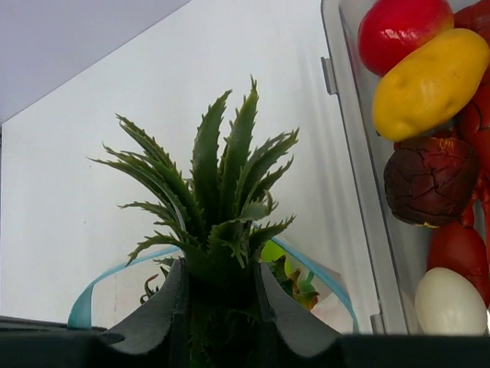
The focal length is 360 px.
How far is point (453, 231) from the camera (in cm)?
29.0
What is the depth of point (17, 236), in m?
0.667
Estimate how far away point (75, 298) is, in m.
0.561
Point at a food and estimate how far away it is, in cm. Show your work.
Position in the image: (429, 87)
Edges: (407, 56), (454, 114)
Size in the image = √((454 - 407)² + (114 - 56)²) = 75 px
True size ≈ 5.6 cm
Distance = focal length × true size / size in the image = 360 × 5.6 / 75 = 26.9 cm
